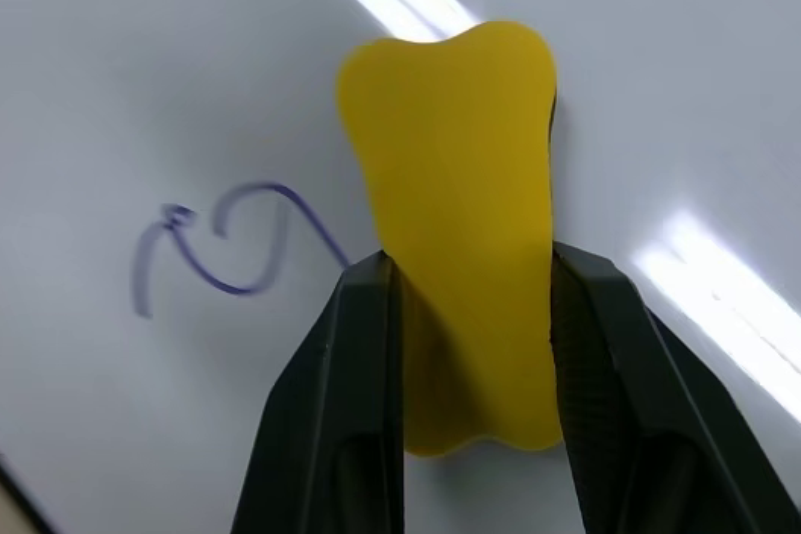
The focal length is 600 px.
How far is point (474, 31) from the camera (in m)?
0.093
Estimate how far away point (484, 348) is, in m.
0.093
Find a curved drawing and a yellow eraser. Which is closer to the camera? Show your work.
Curved drawing: at (179, 216), depth ≈ 13.3 cm
Yellow eraser: at (448, 117), depth ≈ 9.2 cm
Depths: 9.2 < 13.3
Answer: yellow eraser
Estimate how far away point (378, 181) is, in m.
0.094
